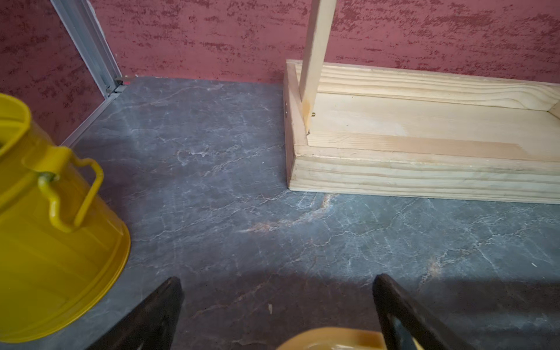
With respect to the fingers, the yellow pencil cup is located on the left.
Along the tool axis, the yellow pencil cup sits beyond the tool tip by 2.4 cm.
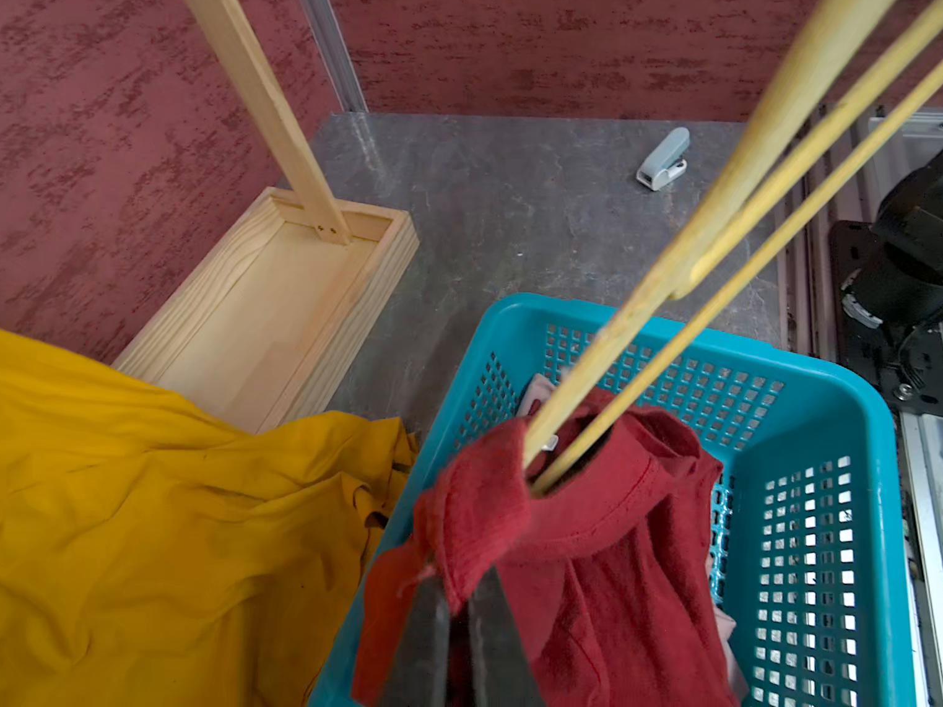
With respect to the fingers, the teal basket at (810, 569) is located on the right.
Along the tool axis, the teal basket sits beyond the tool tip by 10.1 cm.
